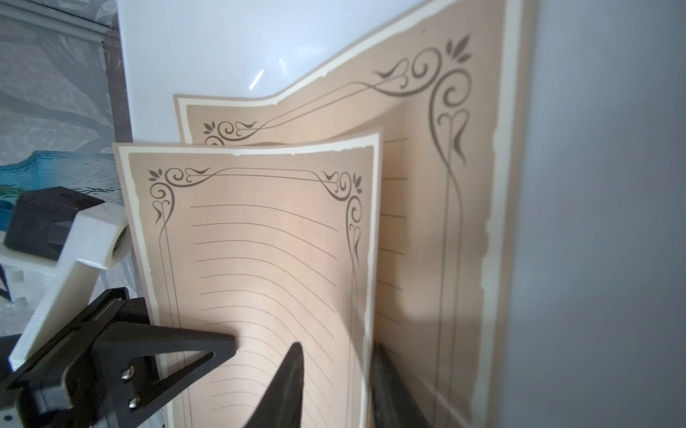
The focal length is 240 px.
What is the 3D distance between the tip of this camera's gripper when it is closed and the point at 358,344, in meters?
0.016

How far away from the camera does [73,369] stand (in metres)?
0.128

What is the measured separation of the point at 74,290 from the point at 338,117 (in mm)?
182

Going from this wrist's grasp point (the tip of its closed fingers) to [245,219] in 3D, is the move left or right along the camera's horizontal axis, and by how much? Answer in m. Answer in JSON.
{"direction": "left", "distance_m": 0.058}

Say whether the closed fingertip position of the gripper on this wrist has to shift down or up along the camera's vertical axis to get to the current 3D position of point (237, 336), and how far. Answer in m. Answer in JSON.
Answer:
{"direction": "down", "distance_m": 0.032}

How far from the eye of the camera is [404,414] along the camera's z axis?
62 millimetres

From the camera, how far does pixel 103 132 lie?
542 millimetres

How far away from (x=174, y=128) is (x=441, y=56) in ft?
0.494

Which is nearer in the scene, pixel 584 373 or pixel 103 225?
pixel 584 373

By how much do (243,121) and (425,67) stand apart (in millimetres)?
113

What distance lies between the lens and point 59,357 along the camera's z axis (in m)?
0.131

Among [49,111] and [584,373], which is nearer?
[584,373]

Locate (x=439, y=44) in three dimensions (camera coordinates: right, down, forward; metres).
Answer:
(0.031, -0.047, 0.071)

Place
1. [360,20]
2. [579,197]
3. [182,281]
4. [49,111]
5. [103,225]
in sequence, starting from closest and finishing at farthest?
[579,197]
[360,20]
[103,225]
[182,281]
[49,111]

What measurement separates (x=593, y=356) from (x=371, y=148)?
85 mm

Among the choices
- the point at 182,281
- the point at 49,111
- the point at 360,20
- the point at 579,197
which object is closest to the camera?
the point at 579,197

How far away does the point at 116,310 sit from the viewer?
171mm

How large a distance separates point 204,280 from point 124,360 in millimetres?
59

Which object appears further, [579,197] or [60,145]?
[60,145]

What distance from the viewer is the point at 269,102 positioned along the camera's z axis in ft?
0.464

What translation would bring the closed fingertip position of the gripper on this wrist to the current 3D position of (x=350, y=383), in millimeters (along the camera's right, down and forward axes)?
(6, 23, 18)

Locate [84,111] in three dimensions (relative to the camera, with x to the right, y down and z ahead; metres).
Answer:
(-0.536, -0.209, 0.515)

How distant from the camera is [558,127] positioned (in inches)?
2.40

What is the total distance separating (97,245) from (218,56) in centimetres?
12.2

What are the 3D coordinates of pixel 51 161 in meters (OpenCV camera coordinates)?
(-0.450, -0.080, 0.382)

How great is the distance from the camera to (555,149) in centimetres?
6.2

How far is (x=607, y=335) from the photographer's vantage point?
0.210 feet
